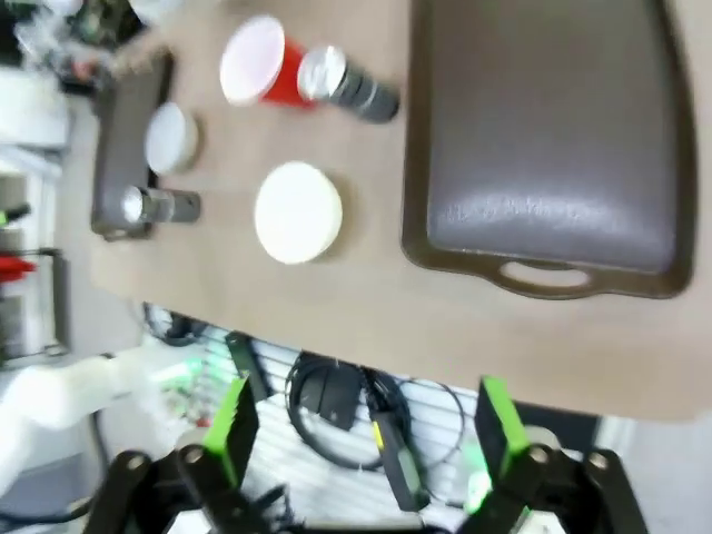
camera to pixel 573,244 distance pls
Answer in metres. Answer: Roughly 0.339 m
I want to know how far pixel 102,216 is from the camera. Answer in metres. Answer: Roughly 0.772 m
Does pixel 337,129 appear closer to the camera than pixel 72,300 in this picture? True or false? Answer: True
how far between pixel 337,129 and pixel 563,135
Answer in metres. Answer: Roughly 0.259 m
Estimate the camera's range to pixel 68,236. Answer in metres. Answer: Roughly 2.862 m
